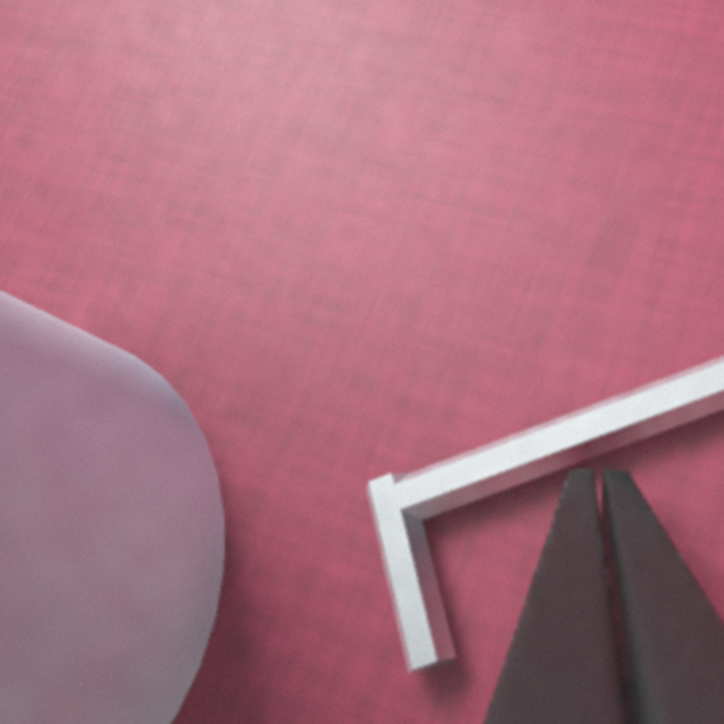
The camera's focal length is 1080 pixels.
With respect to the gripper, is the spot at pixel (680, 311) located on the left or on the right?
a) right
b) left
a)
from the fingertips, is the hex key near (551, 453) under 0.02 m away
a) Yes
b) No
a)
